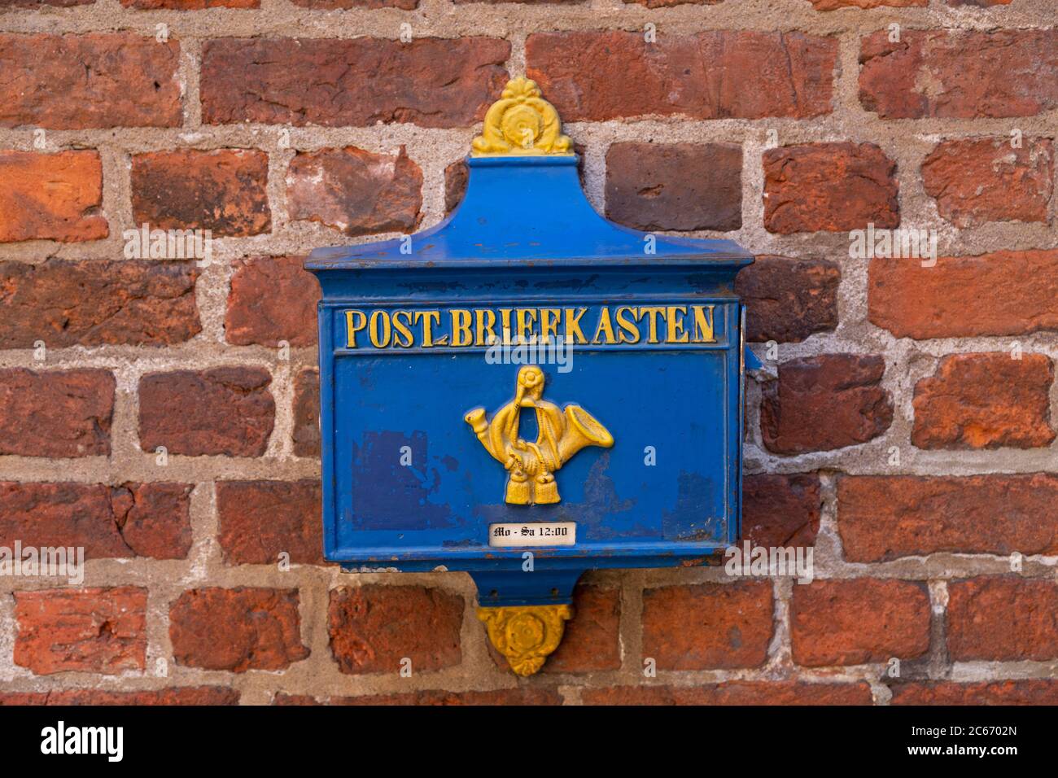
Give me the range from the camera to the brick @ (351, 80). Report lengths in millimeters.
Its depth is about 1210 mm.
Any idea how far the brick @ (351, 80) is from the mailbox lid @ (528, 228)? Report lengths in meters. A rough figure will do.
They're about 0.21 m apart.
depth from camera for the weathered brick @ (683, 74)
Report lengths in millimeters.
Estimated at 1212 mm.
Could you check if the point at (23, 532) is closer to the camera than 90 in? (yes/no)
yes
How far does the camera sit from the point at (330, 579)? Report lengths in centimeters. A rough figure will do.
Close to 124 cm.
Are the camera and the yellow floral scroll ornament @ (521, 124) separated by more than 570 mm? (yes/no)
yes
